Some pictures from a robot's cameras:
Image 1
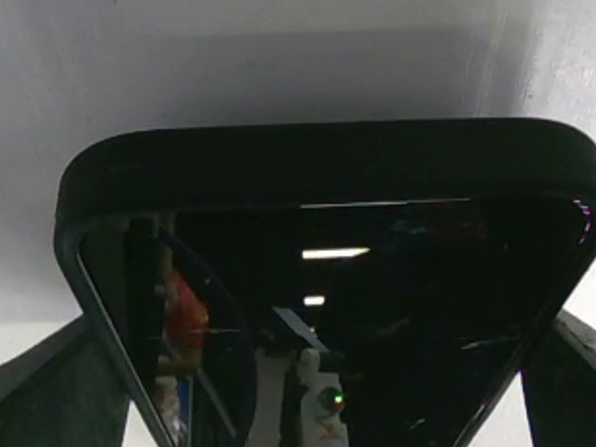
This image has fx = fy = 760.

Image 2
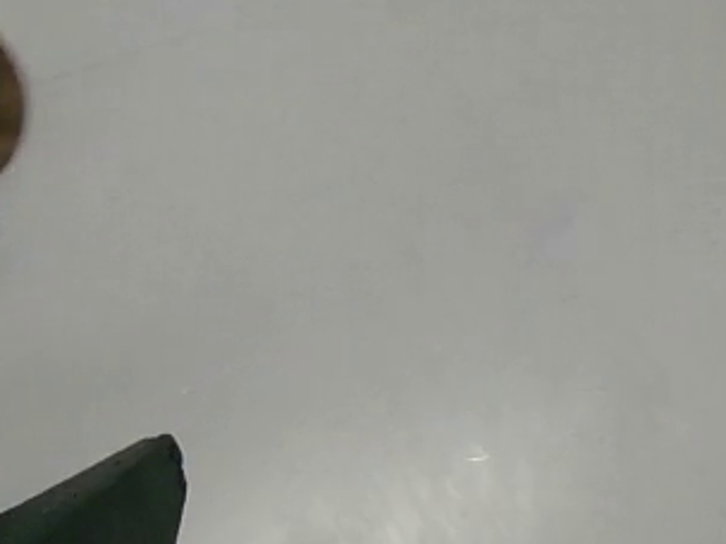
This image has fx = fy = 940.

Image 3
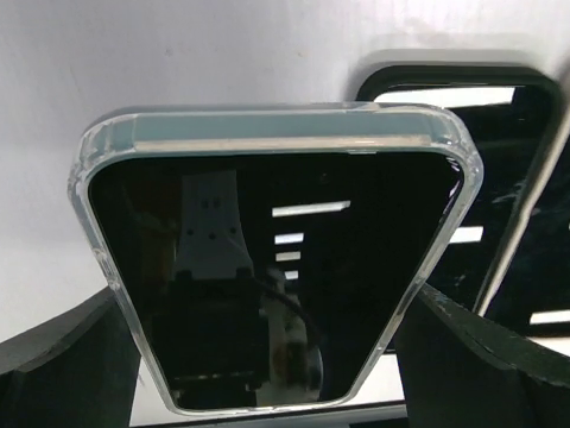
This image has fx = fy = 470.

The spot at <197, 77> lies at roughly 16 cm from the camera.
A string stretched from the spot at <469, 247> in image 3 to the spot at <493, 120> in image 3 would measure 6 cm.
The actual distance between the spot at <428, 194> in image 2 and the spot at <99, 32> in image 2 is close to 15 cm.
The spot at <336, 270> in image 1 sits 11 cm from the camera.
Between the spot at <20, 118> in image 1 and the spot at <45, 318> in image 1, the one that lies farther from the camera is the spot at <45, 318> in image 1.
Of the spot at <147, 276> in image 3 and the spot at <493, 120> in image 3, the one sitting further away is the spot at <493, 120> in image 3.
